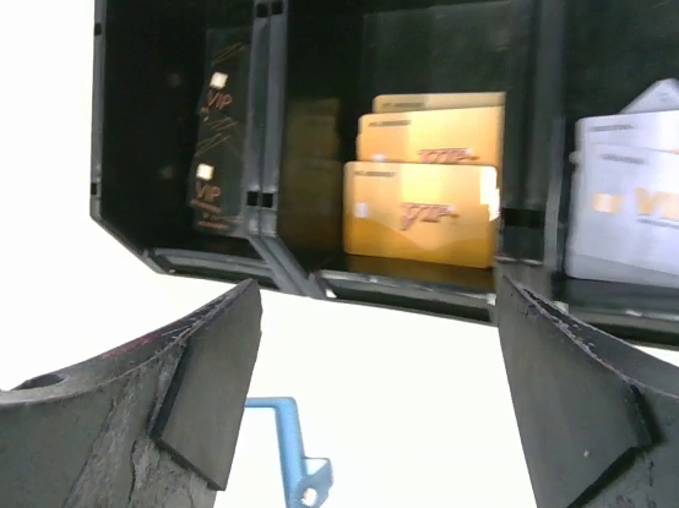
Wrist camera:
From the wrist camera view, how far is the white VIP card near [660, 219] from the fingertips? No need to be exact. Answer: Around 15 centimeters.
From the wrist camera view, how far is the orange-gold credit card near [407, 211] from the fingertips? No need to be exact. Answer: Around 12 centimeters.
